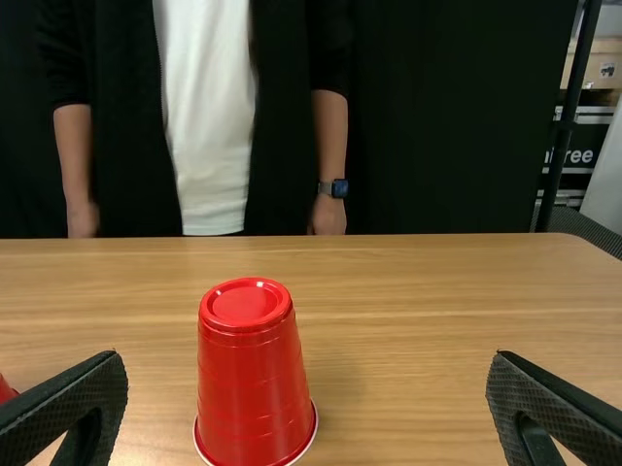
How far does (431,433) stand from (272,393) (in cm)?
13.7

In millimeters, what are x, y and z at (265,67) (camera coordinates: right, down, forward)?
(-62, -265, 594)

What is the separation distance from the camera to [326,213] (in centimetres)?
69.0

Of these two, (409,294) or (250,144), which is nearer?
(409,294)

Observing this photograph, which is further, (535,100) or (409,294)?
(535,100)

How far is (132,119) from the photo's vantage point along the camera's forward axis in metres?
0.603

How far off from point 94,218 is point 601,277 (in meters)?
0.831

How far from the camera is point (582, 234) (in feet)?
5.647

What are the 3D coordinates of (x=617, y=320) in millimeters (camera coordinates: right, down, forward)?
(351, 97, 418)

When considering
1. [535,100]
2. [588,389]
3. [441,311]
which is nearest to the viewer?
[588,389]

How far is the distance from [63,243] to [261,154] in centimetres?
36.7

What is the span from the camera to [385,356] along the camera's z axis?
14.57 inches

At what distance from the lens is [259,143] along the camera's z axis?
2.076ft

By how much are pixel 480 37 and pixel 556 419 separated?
2.983 ft

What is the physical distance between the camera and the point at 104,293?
1.582 ft

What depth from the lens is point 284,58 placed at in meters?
0.597

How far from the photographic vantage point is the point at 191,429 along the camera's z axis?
29.5 cm

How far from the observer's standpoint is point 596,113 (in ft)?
6.378

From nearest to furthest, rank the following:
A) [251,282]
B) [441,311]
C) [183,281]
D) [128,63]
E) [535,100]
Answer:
[251,282] < [441,311] < [183,281] < [128,63] < [535,100]

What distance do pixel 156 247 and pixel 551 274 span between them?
1.941 ft

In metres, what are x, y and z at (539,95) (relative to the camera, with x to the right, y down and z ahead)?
(0.536, -0.318, 0.850)

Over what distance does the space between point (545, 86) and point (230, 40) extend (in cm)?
71.5

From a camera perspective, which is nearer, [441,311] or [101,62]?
[441,311]
